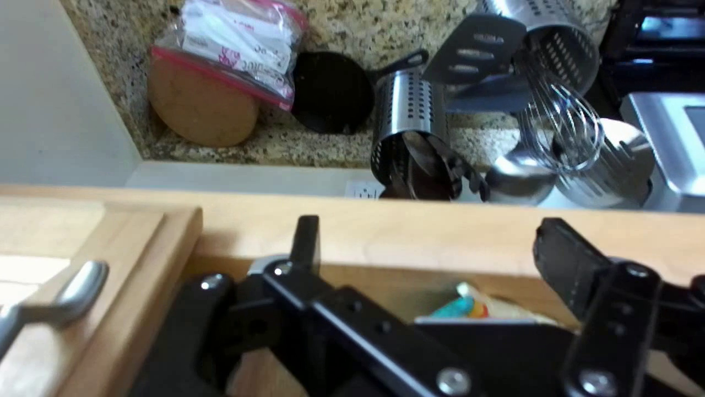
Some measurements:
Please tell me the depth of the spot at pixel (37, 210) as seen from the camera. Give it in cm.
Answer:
~18.6 centimetres
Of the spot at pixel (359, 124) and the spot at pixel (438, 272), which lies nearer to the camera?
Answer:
The spot at pixel (438, 272)
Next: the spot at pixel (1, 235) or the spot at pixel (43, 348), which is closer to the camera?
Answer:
The spot at pixel (43, 348)
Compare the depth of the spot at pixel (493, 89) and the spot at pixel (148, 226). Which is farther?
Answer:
The spot at pixel (493, 89)
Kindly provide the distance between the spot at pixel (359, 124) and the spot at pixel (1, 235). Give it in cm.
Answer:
~58.7 centimetres
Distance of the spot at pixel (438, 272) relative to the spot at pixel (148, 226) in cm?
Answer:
~13.0 centimetres
